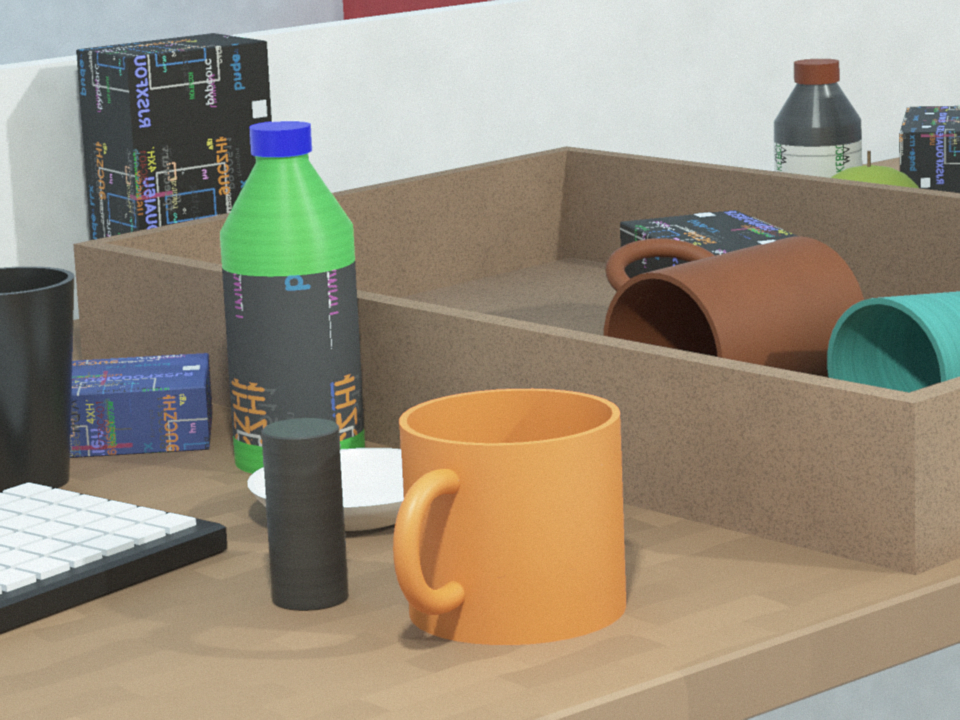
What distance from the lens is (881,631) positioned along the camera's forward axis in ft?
3.721

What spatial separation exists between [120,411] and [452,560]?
0.352 meters

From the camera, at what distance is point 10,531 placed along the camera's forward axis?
1227 millimetres

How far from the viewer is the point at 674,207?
69.39 inches

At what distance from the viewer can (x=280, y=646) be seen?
111.3cm

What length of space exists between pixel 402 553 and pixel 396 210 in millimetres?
680

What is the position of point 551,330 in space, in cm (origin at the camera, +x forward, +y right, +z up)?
(130.9, 3.4, 1.4)

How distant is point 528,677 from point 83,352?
593 mm

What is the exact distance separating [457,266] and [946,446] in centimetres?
64.5

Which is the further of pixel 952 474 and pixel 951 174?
pixel 951 174

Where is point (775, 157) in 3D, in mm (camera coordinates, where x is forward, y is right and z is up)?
(1814, 194, 133)

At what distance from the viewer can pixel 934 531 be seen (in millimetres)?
1171

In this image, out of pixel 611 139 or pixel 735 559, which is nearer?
pixel 735 559

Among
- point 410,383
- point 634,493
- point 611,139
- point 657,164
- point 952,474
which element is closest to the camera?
point 952,474

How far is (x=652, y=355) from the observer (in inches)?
49.41

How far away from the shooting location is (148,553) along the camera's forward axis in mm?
1201

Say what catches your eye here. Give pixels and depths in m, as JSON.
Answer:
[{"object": "cylinder", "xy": [305, 514], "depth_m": 1.145}, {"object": "bottle", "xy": [289, 297], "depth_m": 1.336}]

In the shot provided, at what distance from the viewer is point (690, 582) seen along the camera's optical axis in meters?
1.170
